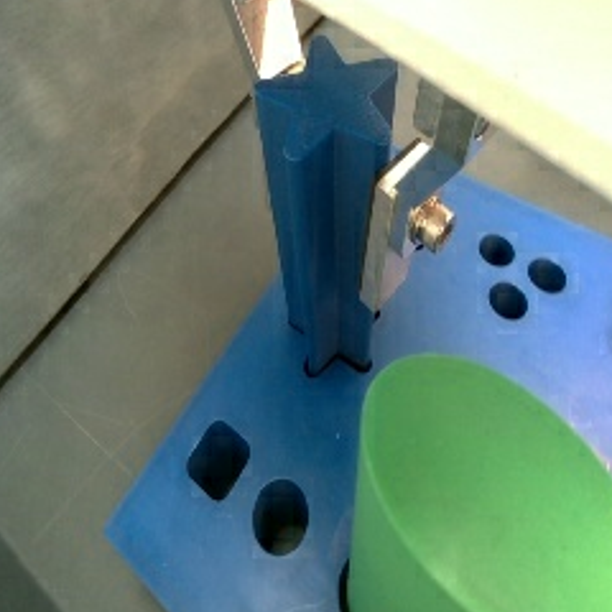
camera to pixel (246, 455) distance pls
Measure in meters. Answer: 0.18 meters
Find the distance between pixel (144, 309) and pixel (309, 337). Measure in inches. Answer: 6 inches
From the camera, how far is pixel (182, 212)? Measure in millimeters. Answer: 322 millimeters
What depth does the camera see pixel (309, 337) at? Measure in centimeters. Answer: 17 centimeters
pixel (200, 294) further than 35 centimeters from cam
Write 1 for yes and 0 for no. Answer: 0
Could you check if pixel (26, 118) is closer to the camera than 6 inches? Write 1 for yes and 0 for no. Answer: 0
